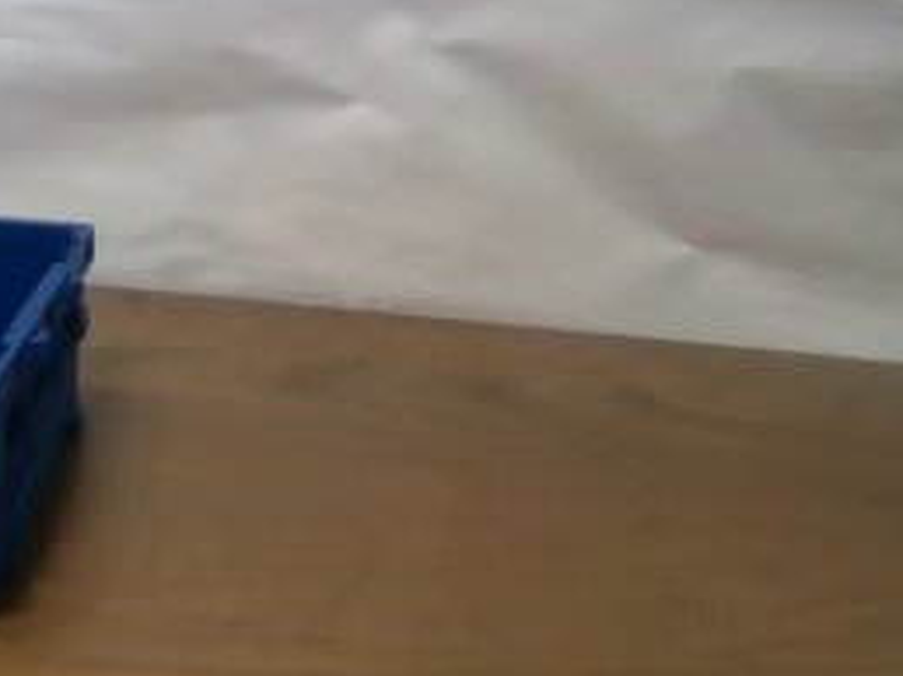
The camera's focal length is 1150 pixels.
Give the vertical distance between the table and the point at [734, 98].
It's 13.6 cm up.
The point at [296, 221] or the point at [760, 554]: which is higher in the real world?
The point at [296, 221] is higher.
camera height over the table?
The camera is at 24.7 cm.
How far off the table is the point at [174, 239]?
Its height is 4.3 cm.
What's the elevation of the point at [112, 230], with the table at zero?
Its height is 4.4 cm.
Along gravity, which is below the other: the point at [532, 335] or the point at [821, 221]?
The point at [532, 335] is lower.
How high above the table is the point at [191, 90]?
It's 11.6 cm up.
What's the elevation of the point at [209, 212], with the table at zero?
It's 5.8 cm up.
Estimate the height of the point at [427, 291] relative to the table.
Its height is 2.8 cm.
